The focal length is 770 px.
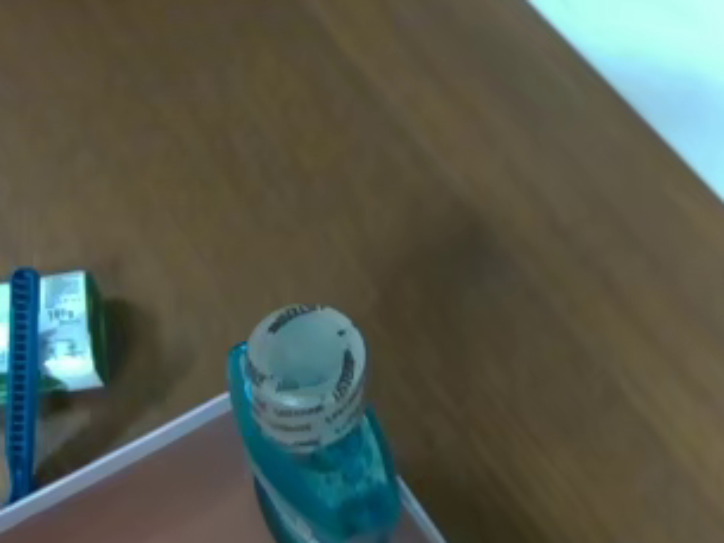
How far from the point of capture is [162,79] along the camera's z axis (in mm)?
514

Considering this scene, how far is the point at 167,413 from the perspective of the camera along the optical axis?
1.262 feet

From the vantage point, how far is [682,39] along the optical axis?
468 millimetres

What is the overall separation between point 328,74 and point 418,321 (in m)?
0.195

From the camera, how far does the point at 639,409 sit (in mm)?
395

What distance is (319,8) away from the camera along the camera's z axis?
563mm

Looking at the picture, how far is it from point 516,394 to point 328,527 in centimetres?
18.8

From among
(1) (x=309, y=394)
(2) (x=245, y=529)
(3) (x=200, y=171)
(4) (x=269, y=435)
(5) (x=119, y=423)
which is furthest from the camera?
(3) (x=200, y=171)

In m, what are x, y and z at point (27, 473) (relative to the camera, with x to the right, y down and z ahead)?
(-0.147, 0.090, 0.357)

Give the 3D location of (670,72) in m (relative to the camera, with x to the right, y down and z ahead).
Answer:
(0.200, -0.129, 0.486)

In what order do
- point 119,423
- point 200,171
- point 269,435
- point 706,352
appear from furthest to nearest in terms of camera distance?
1. point 200,171
2. point 706,352
3. point 119,423
4. point 269,435

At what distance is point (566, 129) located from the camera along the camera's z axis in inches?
20.09

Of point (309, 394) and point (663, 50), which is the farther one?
point (663, 50)

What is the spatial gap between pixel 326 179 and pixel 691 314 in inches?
9.11

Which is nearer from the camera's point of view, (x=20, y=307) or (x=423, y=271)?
(x=20, y=307)

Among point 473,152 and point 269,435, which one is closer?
point 269,435

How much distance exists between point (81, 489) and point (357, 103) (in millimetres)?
311

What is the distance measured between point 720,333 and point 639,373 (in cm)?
6.1

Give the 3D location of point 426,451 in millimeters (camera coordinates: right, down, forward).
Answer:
(32, 90, 377)

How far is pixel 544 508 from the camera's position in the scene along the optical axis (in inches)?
14.27

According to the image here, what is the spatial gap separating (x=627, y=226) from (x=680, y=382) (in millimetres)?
109

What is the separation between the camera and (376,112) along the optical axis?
0.508 metres

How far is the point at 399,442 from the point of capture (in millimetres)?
380
